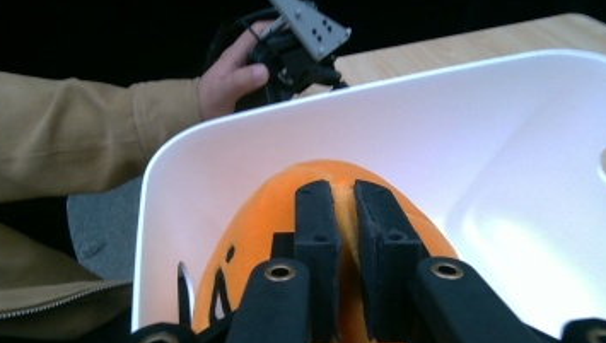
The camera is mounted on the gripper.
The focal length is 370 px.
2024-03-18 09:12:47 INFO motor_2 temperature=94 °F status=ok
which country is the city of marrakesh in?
marrakesh is in morocco.
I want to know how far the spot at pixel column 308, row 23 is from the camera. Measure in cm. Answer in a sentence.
I'd say 31.4 cm.
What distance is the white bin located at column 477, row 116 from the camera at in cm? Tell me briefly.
Somewhere near 23.5 cm.
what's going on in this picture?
a black two-fingered gripper is pinching a rounded orange item inside a white container, while a person in a tan sleeve holds some black and metal equipment behind it.
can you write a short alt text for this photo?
a black gripper holding onto a soft orange object in a white bin, with someone's arm in the background.
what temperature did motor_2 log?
it logged 94 °F.
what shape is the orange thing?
it's rounded, like a dome or an egg.
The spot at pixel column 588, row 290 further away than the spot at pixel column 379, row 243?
Yes.
